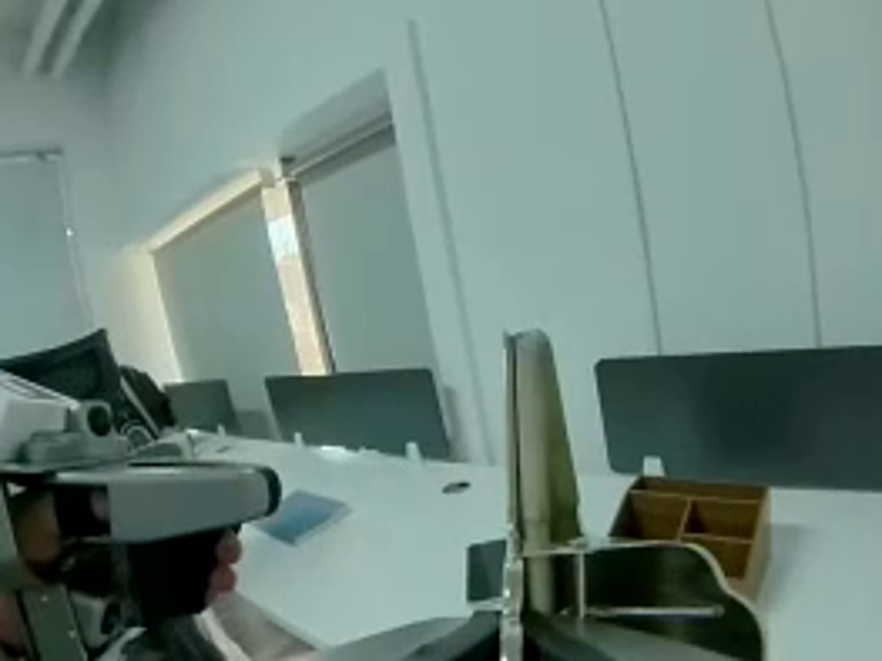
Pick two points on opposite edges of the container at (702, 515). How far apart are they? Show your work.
Real size: about 20.1 cm
Edge pixels: (619, 516), (765, 541)
Size in the image = sqrt((765 - 619)^2 + (541 - 516)^2) = 148 px
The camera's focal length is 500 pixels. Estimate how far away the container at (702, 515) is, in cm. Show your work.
Depth = focal length * real size / size in the image = 500 * 20.1 / 148 = 67.9 cm
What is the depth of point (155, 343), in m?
2.535
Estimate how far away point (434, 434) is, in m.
1.230
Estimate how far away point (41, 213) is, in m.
2.050
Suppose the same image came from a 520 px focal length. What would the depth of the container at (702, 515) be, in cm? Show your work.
Depth = focal length * real size / size in the image = 520 * 20.1 / 148 = 70.6 cm
